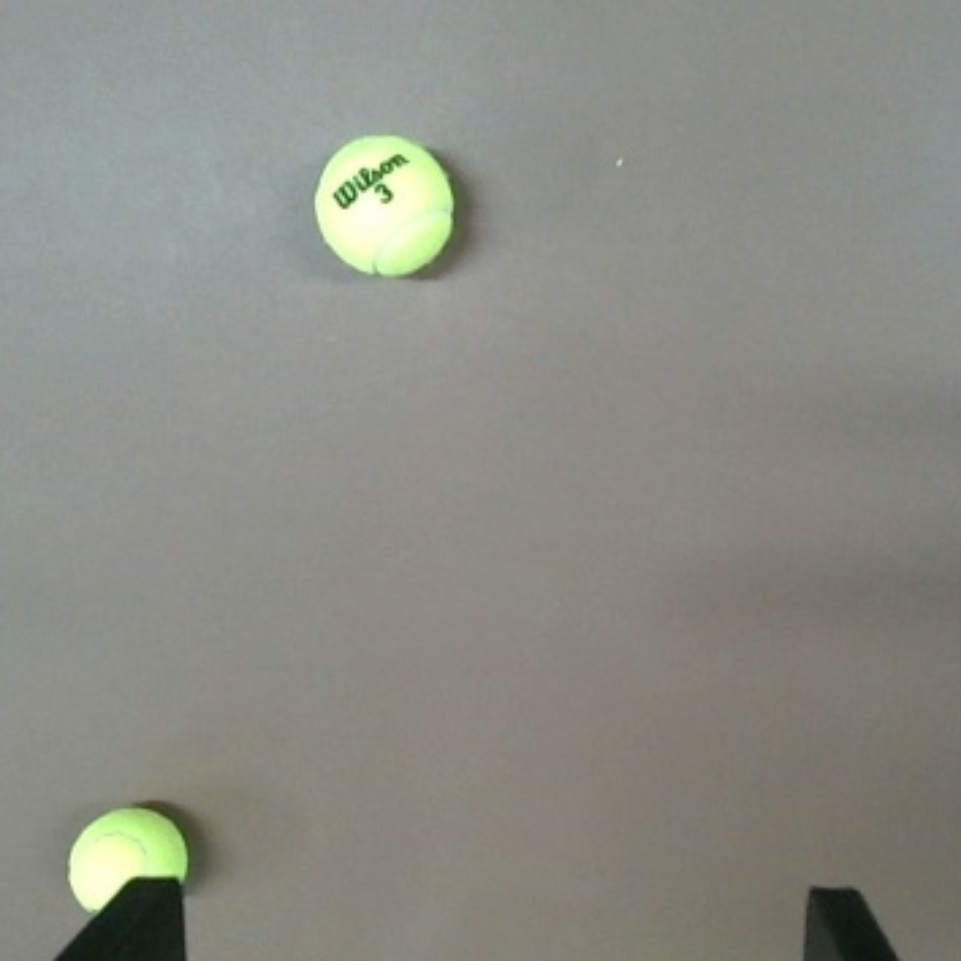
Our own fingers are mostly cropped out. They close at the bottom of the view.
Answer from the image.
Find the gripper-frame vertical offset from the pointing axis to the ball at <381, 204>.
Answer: Up: 19.8 centimetres.
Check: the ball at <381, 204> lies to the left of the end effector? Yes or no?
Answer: Yes
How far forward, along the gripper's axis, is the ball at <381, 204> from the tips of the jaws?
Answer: 36.3 centimetres.
